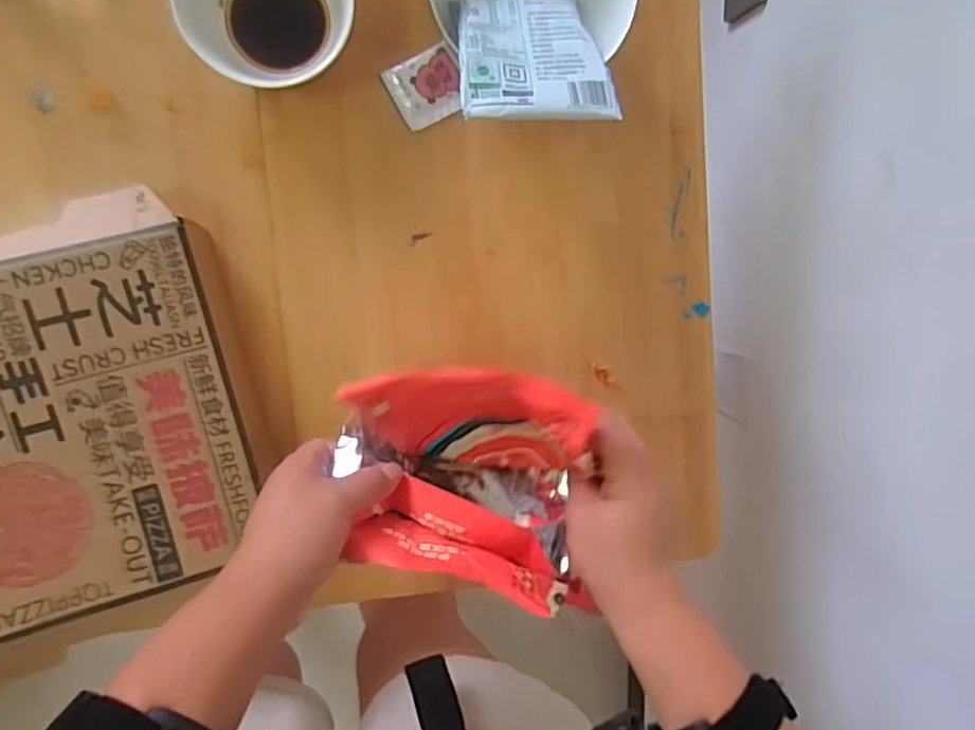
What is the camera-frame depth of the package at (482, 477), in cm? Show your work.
Edge pixels: (333, 471), (593, 471)
Physical size parallel to the image plane ≈ 16.5 cm
Apparent size = 593 - 333 = 260 px
Focal length ≈ 650 px
Distance = focal length * physical size / apparent size = 650 * 16.5 / 260 = 41.2 cm
